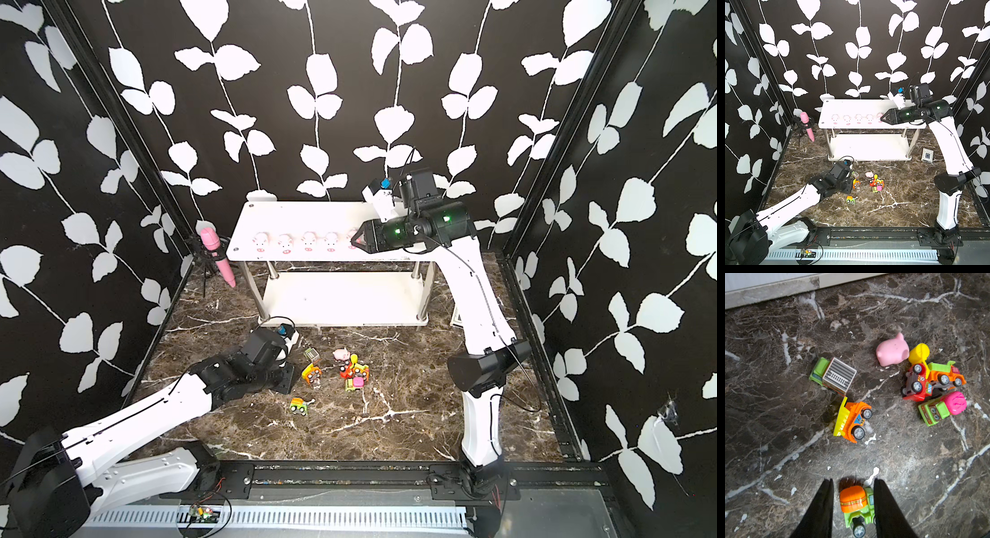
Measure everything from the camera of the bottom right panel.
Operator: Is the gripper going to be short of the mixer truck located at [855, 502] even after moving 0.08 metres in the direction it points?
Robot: No
